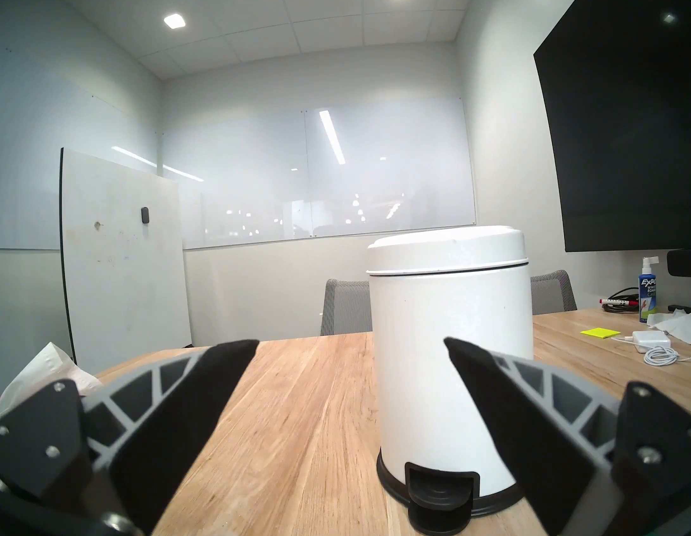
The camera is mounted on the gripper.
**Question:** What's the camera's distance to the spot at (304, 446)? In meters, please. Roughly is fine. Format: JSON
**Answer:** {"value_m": 0.4}

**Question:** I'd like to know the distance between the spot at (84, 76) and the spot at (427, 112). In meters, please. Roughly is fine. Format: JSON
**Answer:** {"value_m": 2.9}

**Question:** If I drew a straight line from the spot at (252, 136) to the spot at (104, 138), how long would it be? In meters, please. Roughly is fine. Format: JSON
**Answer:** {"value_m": 1.3}

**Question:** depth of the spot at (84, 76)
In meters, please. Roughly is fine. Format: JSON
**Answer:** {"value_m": 1.9}

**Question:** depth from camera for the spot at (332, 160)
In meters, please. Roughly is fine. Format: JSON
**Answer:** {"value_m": 2.8}

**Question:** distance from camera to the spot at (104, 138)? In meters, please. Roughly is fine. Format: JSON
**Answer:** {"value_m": 2.2}

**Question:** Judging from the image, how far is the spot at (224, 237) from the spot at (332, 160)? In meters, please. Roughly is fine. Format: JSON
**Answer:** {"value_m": 1.3}

